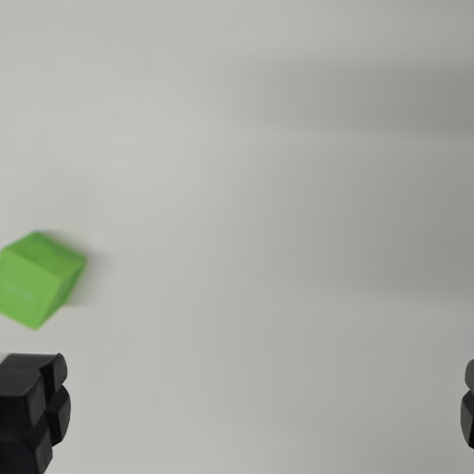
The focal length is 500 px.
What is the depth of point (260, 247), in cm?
45.4
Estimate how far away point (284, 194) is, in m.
0.441
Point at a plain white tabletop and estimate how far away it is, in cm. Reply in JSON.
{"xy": [278, 197], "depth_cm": 44.2}
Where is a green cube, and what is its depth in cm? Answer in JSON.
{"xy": [32, 278], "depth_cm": 41.3}
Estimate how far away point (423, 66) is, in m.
0.408
